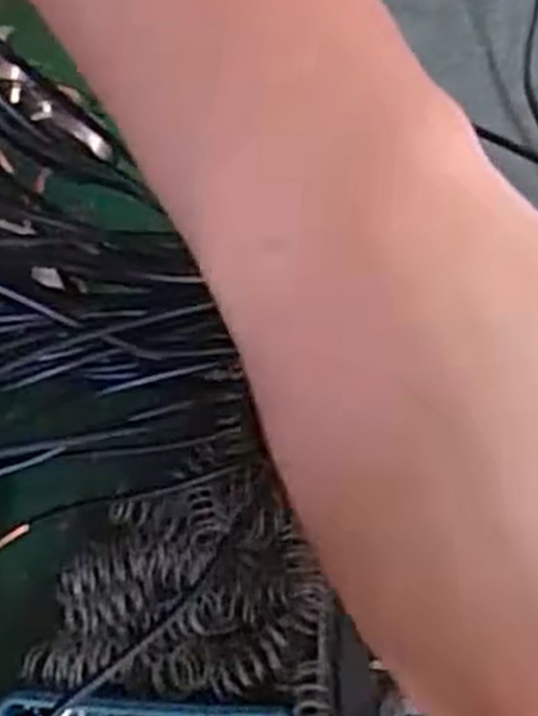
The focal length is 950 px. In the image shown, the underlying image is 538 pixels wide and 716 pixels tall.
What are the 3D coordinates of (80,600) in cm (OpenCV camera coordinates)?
(-4.7, 5.8, 25.1)

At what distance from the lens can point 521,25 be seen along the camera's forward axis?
294 millimetres

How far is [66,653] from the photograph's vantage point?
24.9 cm

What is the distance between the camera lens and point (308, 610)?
241 mm

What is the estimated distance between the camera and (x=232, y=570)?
0.824 ft

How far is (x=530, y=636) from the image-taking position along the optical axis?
142 millimetres

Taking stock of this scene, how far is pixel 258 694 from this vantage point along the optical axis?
24.1 centimetres

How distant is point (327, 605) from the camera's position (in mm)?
239

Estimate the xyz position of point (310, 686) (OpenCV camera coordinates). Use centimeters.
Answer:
(1.0, 7.5, 23.9)

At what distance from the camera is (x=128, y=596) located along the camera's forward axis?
0.25m

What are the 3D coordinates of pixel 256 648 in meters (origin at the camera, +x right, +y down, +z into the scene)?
(-0.003, 0.068, 0.244)

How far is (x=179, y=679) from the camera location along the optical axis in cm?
24.5

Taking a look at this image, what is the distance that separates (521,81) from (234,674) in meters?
0.19
